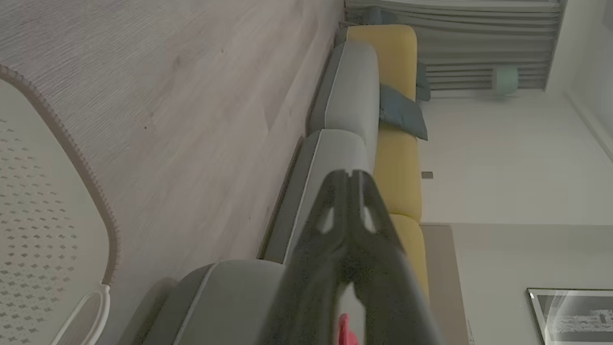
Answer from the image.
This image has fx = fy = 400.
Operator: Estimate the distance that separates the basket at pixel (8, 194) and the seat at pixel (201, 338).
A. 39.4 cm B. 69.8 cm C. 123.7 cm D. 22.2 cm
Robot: A
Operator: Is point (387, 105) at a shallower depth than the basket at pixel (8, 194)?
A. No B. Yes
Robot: A
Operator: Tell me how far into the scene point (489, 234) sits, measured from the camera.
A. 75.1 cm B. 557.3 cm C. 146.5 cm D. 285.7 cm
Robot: D
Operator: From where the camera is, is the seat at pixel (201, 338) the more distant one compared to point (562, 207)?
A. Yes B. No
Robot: B
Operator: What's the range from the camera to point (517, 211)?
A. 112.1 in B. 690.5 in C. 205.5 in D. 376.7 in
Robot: A
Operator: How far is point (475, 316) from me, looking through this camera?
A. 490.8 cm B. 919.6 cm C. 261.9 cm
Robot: C
